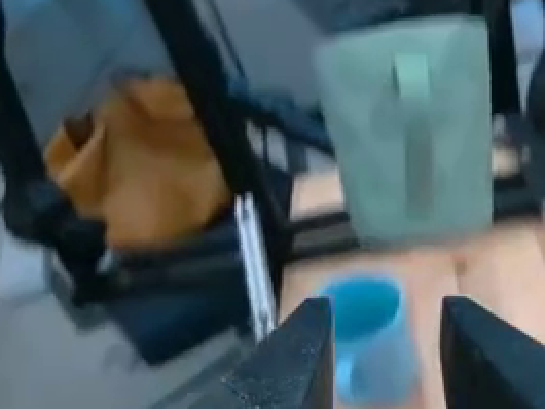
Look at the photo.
* **far object the surface at (216, 346) vs the surface at (340, 325):** The surface at (216, 346).
* **camera depth of the surface at (325, 15):** 3.9 feet.
* **sensor-to-surface at (1, 274) distance:** 4.2 feet.
* **the surface at (46, 62) camera depth:** 4.5 feet.
* **which nearer the surface at (463, 286) vs the surface at (140, 42):** The surface at (463, 286).
* **3D distance between the surface at (463, 286) and the surface at (46, 62):** 3.4 feet.
